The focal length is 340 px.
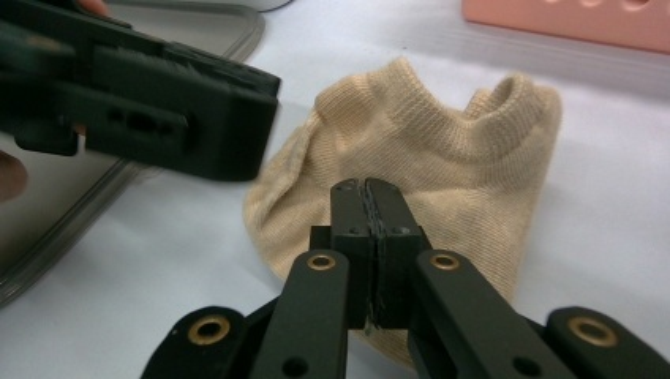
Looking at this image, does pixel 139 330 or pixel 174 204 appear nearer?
pixel 139 330

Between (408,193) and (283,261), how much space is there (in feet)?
0.148

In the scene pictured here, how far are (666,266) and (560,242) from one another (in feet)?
0.087

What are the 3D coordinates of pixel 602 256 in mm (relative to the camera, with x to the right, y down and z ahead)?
(83, 21, 105)

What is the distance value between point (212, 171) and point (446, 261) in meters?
0.065

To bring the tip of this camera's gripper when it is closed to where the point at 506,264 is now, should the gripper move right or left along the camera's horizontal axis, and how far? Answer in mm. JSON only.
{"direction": "right", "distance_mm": 32}

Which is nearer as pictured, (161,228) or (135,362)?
(135,362)

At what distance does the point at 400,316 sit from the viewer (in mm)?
76

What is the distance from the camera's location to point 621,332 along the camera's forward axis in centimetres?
5.3

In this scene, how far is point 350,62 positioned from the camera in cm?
19.1

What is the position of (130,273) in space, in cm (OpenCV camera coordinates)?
(-8.4, 3.5, 14.1)

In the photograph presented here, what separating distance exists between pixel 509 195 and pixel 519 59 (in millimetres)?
103

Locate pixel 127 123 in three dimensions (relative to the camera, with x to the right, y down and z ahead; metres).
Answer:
(-0.053, -0.017, 0.087)

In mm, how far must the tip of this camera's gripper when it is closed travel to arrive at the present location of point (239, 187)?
67

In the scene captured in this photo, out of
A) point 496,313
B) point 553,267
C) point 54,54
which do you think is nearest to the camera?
point 496,313

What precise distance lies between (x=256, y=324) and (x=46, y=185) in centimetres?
18.7

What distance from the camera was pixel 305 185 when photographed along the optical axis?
0.103m

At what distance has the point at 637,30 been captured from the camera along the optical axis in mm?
143

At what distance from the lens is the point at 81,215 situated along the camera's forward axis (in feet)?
0.530

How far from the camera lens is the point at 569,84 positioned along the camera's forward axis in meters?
0.148

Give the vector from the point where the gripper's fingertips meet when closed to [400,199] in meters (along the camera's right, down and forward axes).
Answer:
(0.008, -0.004, -0.028)

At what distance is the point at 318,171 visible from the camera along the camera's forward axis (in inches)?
3.97

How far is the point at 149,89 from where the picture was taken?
3.41 inches

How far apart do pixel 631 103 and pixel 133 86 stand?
175 millimetres

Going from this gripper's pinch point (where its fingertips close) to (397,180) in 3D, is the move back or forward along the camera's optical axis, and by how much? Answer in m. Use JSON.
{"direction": "back", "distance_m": 0.022}

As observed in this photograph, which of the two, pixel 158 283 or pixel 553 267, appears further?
pixel 158 283

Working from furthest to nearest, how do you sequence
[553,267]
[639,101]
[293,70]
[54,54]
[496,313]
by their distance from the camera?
1. [293,70]
2. [639,101]
3. [553,267]
4. [54,54]
5. [496,313]
